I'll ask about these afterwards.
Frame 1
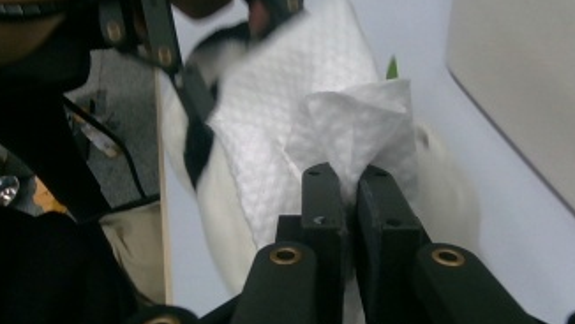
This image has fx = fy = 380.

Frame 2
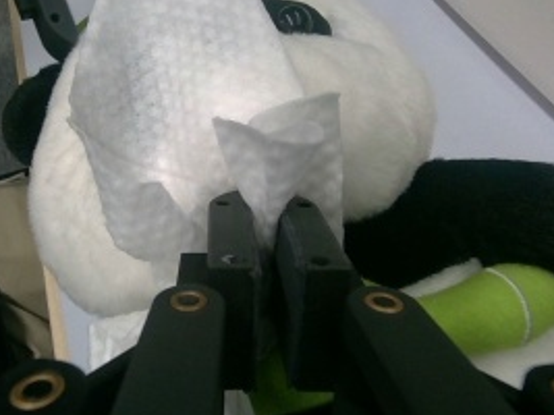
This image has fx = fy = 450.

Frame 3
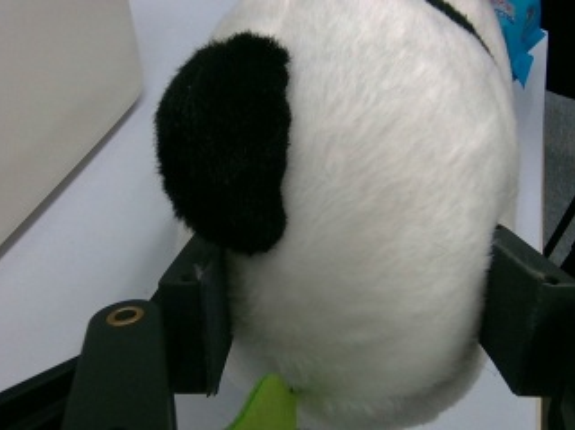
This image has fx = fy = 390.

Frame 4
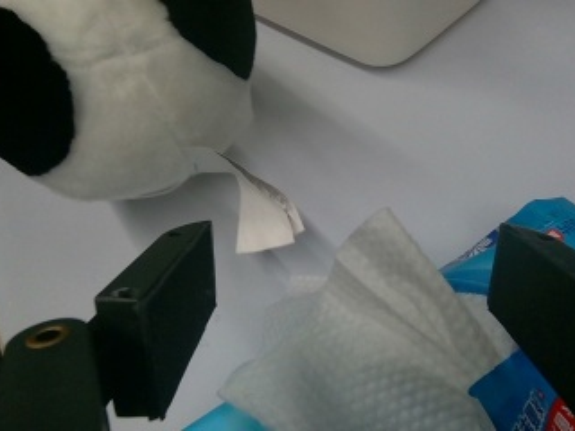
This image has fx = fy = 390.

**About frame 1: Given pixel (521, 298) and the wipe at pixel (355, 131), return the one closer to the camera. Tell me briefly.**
The wipe at pixel (355, 131) is in front.

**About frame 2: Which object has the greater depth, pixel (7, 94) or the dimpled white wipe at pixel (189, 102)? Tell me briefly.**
Pixel (7, 94) is the more distant one.

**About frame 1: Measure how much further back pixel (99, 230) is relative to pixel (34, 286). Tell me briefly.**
By about 0.102 metres.

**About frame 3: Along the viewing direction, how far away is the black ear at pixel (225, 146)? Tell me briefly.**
It's roughly 0.064 metres from the lens.

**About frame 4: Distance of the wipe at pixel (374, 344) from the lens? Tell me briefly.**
It's roughly 0.120 metres from the lens.

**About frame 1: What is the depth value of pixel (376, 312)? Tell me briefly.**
Pixel (376, 312) sits about 0.076 metres away.

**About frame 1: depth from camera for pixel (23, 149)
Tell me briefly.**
About 0.496 metres.

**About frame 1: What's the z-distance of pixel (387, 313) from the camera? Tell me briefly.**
About 0.076 metres.

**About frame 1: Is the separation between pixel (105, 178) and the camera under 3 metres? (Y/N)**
Y

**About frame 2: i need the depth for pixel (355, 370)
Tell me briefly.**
The camera is 0.070 metres from pixel (355, 370).

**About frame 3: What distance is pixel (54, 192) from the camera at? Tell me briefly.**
Maybe 0.249 metres.

